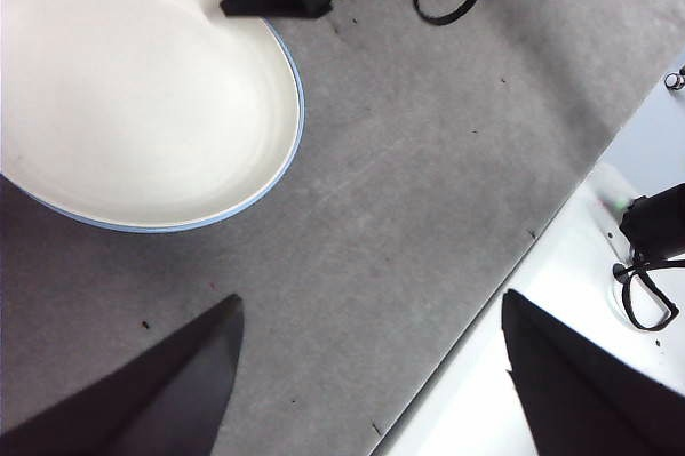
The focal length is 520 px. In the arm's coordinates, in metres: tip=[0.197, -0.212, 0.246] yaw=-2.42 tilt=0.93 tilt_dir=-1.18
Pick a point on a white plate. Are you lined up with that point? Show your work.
White plate: at (153, 110)
Spot straight below the gripper: (224, 404)
Error right in the image ≈ -0.070 m
Error up in the image ≈ 0.161 m
Image right, in the arm's axes = (cos(yaw), sin(yaw)) = (cos(-2.42), sin(-2.42)) = (-0.751, -0.661)
Image up, in the arm's axes = (-sin(yaw), cos(yaw)) = (0.661, -0.751)
Move = error right × image right + error up × image up = -0.070 × (-0.751, -0.661) + 0.161 × (0.661, -0.751) = (0.159, -0.075) m
Target = tip + move = (0.197, -0.212) + (0.159, -0.075) = (0.356, -0.287) m
Distance to move = √(0.159² + (-0.075)²) = 0.176 m
Lined up (within 0.02 m)? 0.176 ≥ 0.02, so no
